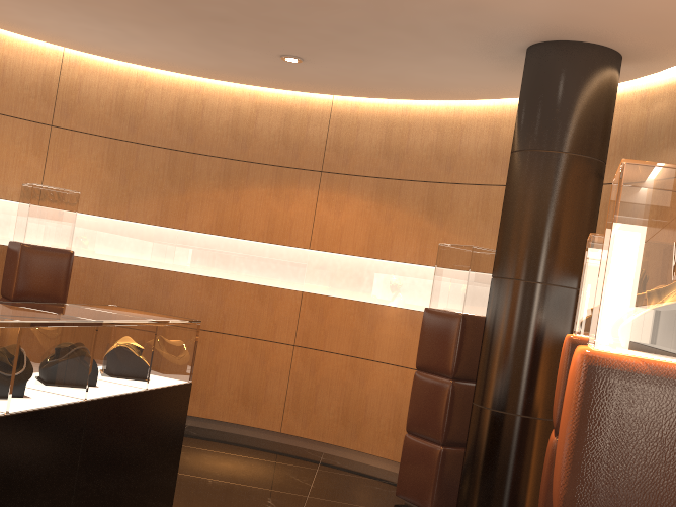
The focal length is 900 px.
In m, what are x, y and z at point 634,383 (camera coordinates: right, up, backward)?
(0.74, -0.32, -2.27)

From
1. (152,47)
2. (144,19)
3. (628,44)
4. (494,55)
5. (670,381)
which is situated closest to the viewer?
(670,381)

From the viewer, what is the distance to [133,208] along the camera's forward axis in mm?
8479

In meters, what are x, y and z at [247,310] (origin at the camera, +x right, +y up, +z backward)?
(-0.87, -0.54, -8.55)

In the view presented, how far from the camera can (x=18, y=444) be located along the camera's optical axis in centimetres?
360

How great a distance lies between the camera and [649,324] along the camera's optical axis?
231 cm

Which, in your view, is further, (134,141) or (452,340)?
(134,141)

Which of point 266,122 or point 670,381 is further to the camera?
point 266,122

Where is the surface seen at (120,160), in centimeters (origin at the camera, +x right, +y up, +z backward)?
(-206, 88, -844)

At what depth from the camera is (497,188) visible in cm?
760

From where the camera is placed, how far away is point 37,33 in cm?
772

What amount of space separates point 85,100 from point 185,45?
4.92 feet

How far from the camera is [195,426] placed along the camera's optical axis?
28.2 ft

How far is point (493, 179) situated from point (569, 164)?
1963 mm

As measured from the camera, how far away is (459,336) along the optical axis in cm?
655

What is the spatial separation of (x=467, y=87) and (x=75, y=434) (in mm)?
4554

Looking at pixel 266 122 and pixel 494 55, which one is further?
pixel 266 122

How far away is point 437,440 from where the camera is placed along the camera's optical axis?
6.56 m

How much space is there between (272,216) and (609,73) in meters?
3.74

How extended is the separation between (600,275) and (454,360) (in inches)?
159

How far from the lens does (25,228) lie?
730 centimetres

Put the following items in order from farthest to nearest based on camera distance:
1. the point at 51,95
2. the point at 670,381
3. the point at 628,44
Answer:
the point at 51,95 > the point at 628,44 > the point at 670,381

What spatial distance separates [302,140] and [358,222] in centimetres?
98
